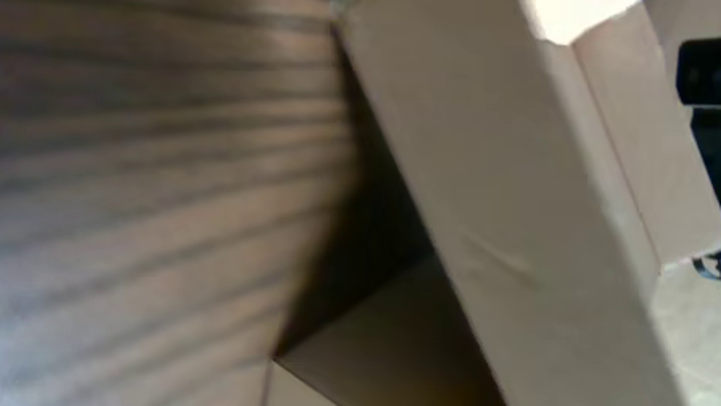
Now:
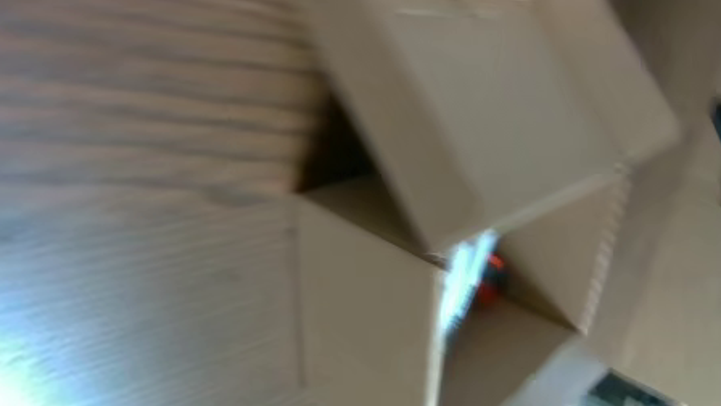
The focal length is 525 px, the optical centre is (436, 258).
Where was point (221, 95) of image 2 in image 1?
[102, 341]
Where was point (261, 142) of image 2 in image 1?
[187, 368]
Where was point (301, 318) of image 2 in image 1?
out of view
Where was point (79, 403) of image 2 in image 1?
out of view
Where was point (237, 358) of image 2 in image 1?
out of view
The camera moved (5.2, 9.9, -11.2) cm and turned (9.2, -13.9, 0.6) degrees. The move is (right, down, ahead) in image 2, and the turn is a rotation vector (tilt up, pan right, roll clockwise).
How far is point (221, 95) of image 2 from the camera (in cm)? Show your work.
In image 1: (102, 341)
Lens distortion: small
Without the rotation = (102, 341) rotated by (-9.2, 13.9, -0.6) degrees = (253, 419)
Disparity in y = 419 − 95 = 324 px
Pixels from centre = 419 − 258 = 161 px
Depth = (focal length × move down − pixels from centre × move ahead) ÷ disparity = (525 × 9.9 − 161 × (-11.2)) ÷ 324 = (5197.5 − (-1803.2)) ÷ 324 = 7000.7 ÷ 324 = 21.6 cm
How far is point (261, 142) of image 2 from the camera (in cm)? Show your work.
In image 1: (187, 368)
Lens distortion: small
Without the rotation = (187, 368) rotated by (-9.2, 13.9, -0.6) degrees = (324, 449)
Disparity in y = 449 − 142 = 307 px
Pixels from centre = 449 − 258 = 191 px
Depth = (focal length × move down − pixels from centre × move ahead) ÷ disparity = (525 × 9.9 − 191 × (-11.2)) ÷ 307 = (5197.5 − (-2139.2)) ÷ 307 = 7336.7 ÷ 307 = 23.9 cm
